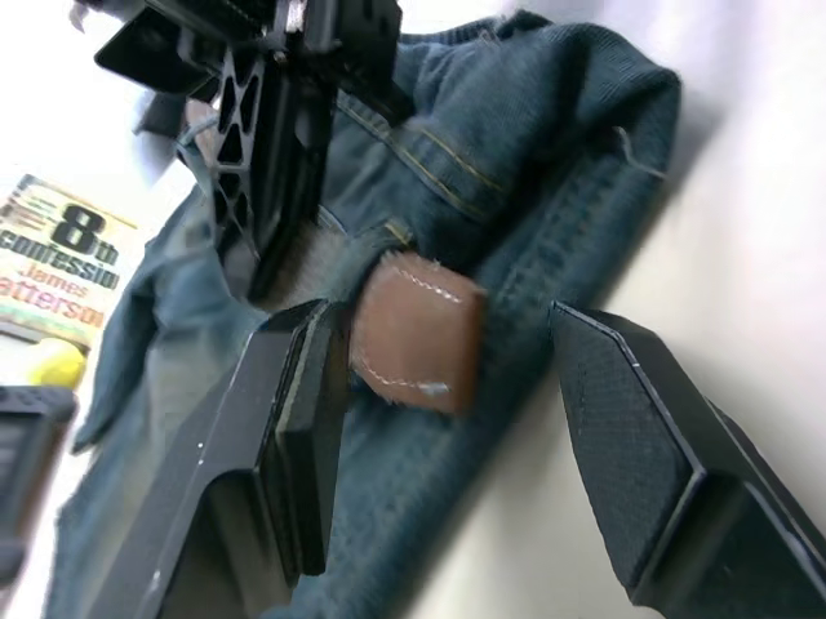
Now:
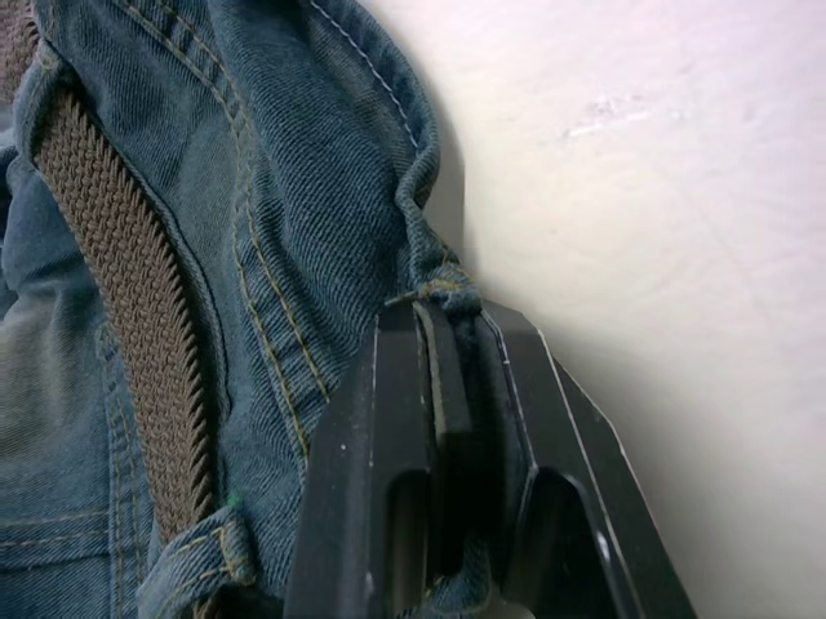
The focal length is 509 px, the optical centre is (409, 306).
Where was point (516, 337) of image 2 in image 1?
on the gripper
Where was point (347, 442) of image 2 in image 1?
on the gripper
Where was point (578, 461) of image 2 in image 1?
on the gripper
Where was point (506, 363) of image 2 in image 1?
on the gripper
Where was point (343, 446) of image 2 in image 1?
on the gripper
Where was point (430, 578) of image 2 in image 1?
on the gripper
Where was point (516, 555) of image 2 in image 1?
on the gripper
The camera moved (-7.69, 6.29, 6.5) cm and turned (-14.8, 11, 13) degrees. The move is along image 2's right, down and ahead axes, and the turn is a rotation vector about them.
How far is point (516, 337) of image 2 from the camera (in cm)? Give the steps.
In image 1: it moves with the camera, so can't triangulate
Depth ≈ 7.2 cm
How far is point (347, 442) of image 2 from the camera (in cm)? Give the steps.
In image 1: it moves with the camera, so can't triangulate
Depth ≈ 6.0 cm
